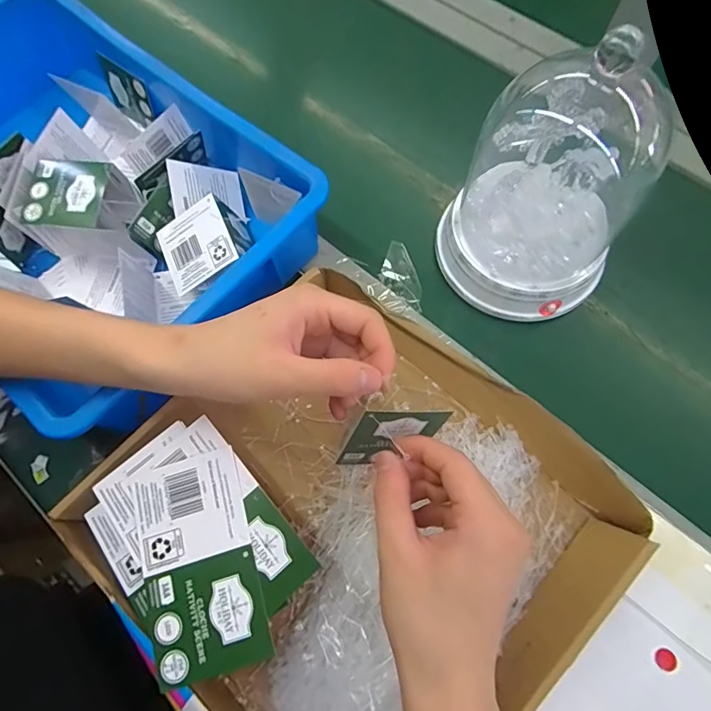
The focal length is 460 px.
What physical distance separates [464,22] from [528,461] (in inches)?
20.80

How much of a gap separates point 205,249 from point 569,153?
304 mm

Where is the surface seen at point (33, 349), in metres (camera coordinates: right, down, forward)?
(-0.190, -0.003, 0.268)

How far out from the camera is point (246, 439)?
377 mm

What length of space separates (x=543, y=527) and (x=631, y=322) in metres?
1.12

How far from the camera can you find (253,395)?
0.25 metres

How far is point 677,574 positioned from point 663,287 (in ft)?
3.55

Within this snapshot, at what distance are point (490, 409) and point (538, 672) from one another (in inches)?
6.74

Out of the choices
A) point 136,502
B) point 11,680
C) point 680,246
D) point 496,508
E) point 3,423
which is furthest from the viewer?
point 680,246

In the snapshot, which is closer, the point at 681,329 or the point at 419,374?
the point at 419,374

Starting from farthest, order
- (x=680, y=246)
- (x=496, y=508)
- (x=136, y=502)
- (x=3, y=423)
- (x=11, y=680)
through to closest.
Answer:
(x=680, y=246), (x=3, y=423), (x=11, y=680), (x=136, y=502), (x=496, y=508)

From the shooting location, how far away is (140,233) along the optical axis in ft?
1.28

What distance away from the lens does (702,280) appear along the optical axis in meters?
1.13

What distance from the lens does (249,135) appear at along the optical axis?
0.38m

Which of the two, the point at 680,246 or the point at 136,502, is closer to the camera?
the point at 136,502

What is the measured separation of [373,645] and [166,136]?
0.45 meters

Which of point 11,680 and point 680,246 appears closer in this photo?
point 11,680

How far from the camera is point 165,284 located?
42.2cm

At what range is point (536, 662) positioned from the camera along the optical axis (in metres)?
0.28

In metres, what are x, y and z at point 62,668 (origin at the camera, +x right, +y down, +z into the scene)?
(-0.232, 0.248, 0.361)

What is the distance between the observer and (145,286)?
0.42 m

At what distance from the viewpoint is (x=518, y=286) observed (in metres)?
0.39

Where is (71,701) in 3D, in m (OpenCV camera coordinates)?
(-0.220, 0.267, 0.352)
